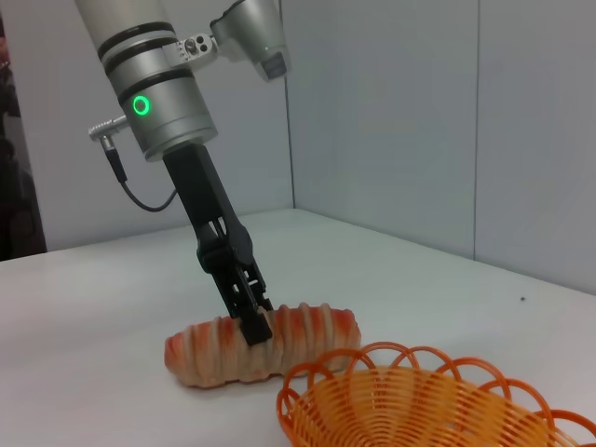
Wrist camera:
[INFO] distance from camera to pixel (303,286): 602 mm
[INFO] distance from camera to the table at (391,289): 577 mm
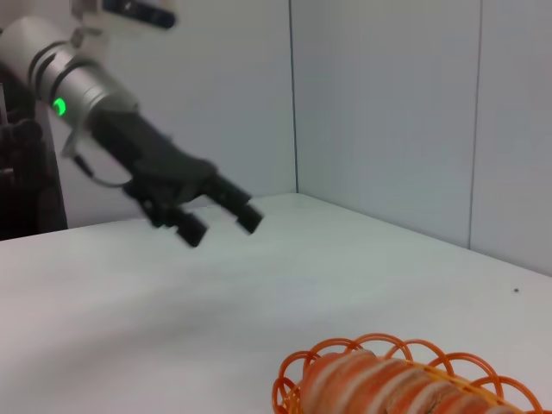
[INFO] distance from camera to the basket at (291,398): 294 mm
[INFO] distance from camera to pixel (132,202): 852 mm
